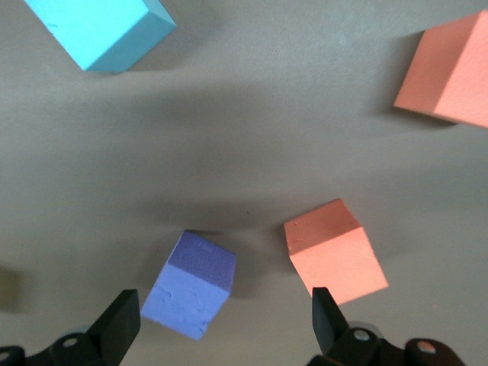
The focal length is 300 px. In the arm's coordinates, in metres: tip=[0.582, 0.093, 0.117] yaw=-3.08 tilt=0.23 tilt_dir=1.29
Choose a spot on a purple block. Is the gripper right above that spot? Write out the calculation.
Purple block: at (190, 286)
Spot straight below the gripper: (242, 203)
Gap right in the picture ≈ -0.041 m
Gap up in the picture ≈ -0.052 m
Picture right, in the arm's axes = (cos(yaw), sin(yaw)) = (cos(-3.08), sin(-3.08)) = (-0.998, -0.062)
Picture up, in the arm's axes = (-sin(yaw), cos(yaw)) = (0.062, -0.998)
Move = gap right * picture right + gap up * picture up = -0.041 * (-0.998, -0.062) + (-0.052) * (0.062, -0.998) = (0.038, 0.054) m
Goal = tip + move = (0.582, 0.093) + (0.038, 0.054) = (0.620, 0.147) m
Distance to move = sqrt(0.038^2 + 0.054^2) = 0.066 m
Lined up (within 0.02 m)? 0.066 >= 0.02, so no
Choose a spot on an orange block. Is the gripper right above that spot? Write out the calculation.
Orange block: at (336, 252)
Spot straight below the gripper: (242, 203)
Gap right in the picture ≈ 0.075 m
Gap up in the picture ≈ -0.014 m
Picture right, in the arm's axes = (cos(yaw), sin(yaw)) = (cos(-3.08), sin(-3.08)) = (-0.998, -0.062)
Picture up, in the arm's axes = (-sin(yaw), cos(yaw)) = (0.062, -0.998)
Move = gap right * picture right + gap up * picture up = 0.075 * (-0.998, -0.062) + (-0.014) * (0.062, -0.998) = (-0.076, 0.009) m
Goal = tip + move = (0.582, 0.093) + (-0.076, 0.009) = (0.506, 0.102) m
Distance to move = sqrt((-0.076)^2 + 0.009^2) = 0.077 m
Lined up (within 0.02 m)? 0.077 >= 0.02, so no
